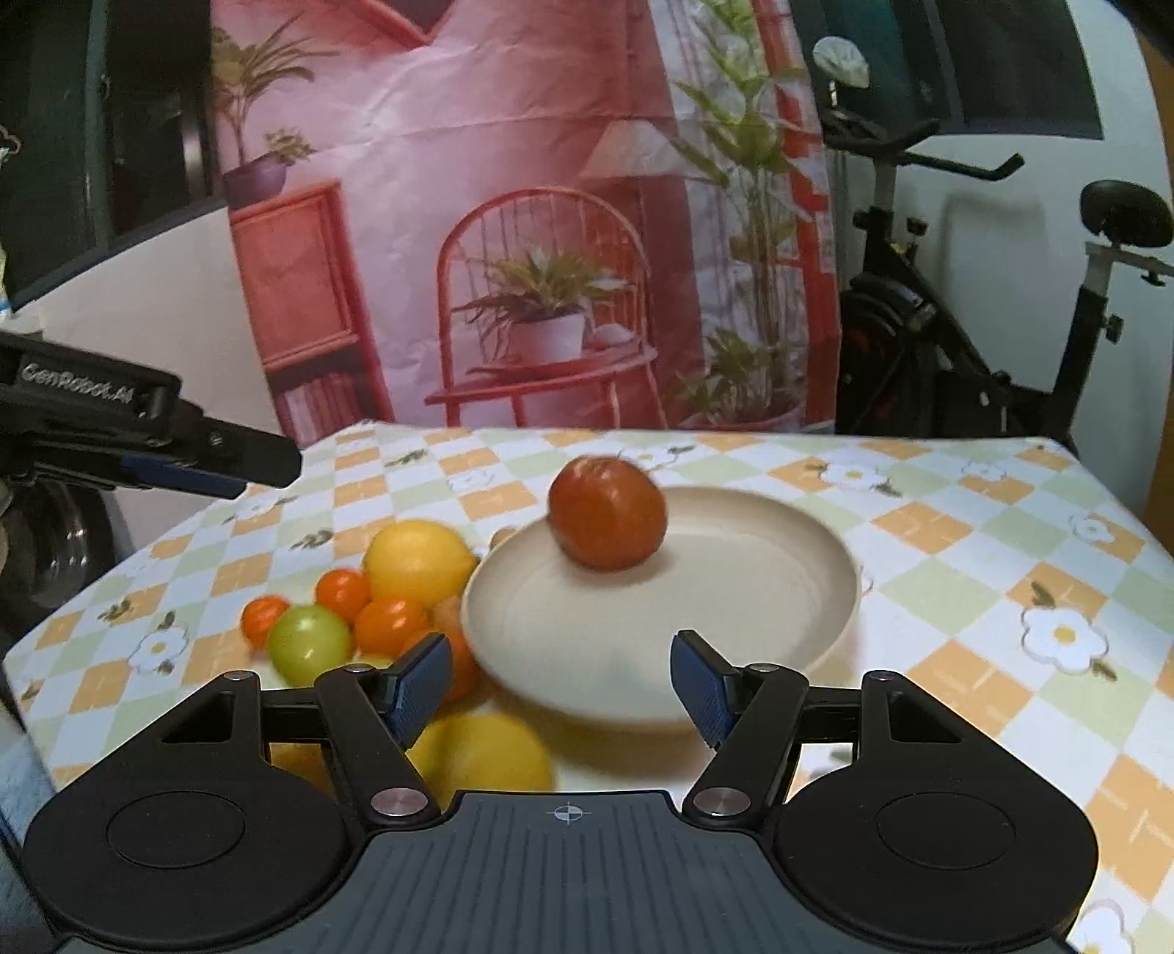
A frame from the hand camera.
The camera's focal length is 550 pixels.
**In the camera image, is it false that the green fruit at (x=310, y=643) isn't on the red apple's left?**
yes

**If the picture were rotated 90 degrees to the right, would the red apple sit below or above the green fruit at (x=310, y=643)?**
below

